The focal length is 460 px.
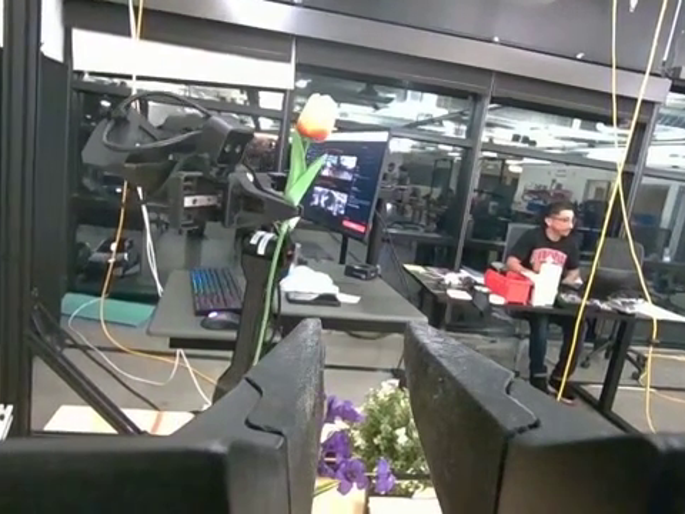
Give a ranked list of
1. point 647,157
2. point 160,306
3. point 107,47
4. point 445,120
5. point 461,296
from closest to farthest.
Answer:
point 160,306 → point 461,296 → point 107,47 → point 445,120 → point 647,157

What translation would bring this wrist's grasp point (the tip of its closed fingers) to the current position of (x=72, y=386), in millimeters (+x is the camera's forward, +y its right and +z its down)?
(621, -446, 191)

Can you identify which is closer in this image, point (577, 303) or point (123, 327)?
point (577, 303)

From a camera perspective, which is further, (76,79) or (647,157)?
(647,157)

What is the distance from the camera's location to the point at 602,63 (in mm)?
3675

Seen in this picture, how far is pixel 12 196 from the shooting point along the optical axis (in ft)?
2.113

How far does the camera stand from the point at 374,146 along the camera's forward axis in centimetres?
129.2

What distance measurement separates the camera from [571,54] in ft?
11.891

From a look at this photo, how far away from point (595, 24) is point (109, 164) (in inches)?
164.92

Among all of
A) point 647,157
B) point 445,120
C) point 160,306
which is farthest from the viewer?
point 647,157

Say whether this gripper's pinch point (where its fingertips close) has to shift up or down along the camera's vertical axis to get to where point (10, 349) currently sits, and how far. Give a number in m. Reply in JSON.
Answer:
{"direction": "down", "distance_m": 0.122}

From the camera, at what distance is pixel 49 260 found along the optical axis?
9.900ft

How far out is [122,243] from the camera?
3.426 metres

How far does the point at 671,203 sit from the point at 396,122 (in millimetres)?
2795

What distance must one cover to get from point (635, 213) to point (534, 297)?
244.9cm

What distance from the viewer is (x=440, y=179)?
3708mm

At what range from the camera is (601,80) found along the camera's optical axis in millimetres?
3699

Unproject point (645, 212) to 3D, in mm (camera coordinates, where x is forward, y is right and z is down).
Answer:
(4308, 2778, -412)

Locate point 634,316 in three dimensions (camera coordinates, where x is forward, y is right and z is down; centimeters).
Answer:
(267.3, 166.0, 33.8)

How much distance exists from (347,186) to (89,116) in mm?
2721

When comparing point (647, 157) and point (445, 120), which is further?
point (647, 157)

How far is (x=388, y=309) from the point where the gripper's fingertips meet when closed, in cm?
130.0

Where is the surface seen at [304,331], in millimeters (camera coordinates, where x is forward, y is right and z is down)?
(97, -8, 16)

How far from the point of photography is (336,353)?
11.297 ft

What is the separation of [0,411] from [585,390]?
3477 millimetres

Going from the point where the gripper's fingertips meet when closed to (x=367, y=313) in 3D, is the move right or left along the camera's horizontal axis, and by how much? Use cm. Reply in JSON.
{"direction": "right", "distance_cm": 6.4}

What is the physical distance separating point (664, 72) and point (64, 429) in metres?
4.703
